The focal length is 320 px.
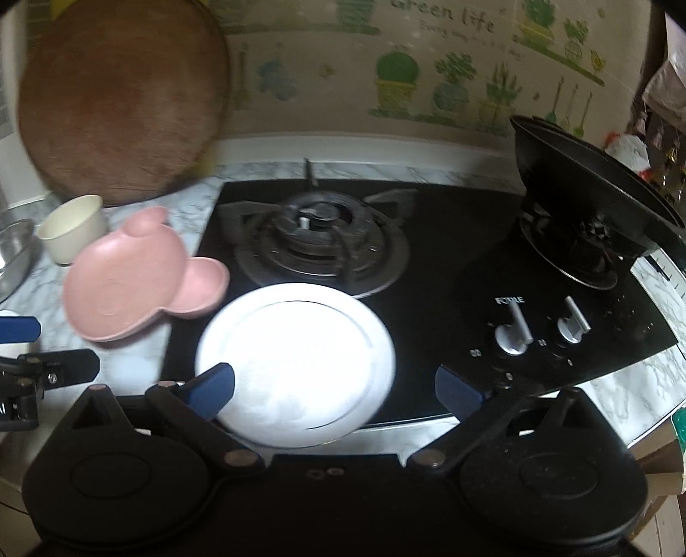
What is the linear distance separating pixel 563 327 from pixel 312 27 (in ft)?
1.892

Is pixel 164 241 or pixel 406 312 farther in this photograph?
pixel 164 241

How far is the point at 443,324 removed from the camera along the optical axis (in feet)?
0.986

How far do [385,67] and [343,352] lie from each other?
502mm

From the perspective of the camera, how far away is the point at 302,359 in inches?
10.02

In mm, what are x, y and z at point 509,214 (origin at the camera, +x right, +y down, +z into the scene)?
(303, -130, 489)

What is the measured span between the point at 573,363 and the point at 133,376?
44.0cm

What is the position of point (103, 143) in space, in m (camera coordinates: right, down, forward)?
(-0.367, -0.229, 0.361)

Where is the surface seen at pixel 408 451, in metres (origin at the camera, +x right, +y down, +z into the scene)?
(0.054, 0.122, 0.213)

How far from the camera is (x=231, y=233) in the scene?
345 millimetres

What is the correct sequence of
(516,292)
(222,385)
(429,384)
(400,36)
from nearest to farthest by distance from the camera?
(222,385), (429,384), (516,292), (400,36)

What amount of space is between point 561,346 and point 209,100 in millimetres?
550

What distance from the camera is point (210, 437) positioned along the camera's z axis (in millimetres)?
62

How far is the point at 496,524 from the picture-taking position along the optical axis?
36mm

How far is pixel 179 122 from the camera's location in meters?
0.383

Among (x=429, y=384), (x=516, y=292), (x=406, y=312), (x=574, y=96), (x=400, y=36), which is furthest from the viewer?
(x=574, y=96)

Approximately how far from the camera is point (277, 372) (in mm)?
245

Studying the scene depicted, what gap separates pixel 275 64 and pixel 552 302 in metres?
0.566

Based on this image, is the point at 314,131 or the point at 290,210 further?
the point at 314,131

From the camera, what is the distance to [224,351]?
0.249 m

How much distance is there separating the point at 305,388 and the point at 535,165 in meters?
0.410

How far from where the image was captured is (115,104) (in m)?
0.325

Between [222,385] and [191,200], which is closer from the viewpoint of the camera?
[222,385]
